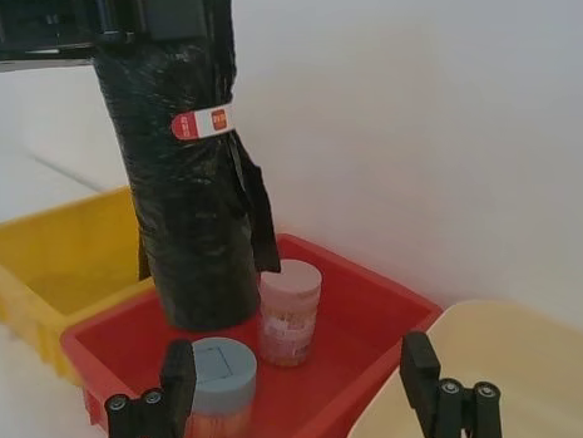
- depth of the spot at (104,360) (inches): 13.8
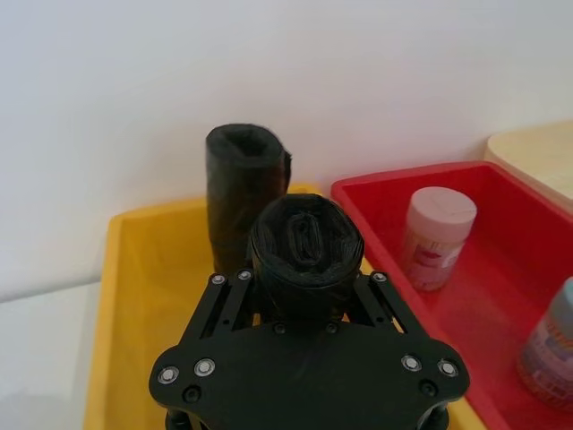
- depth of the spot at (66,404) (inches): 10.0
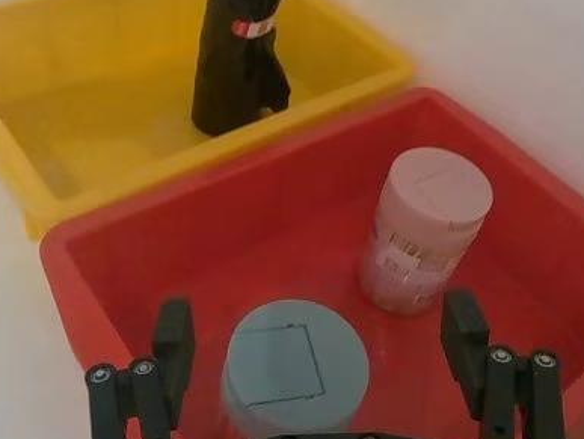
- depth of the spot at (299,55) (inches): 16.5
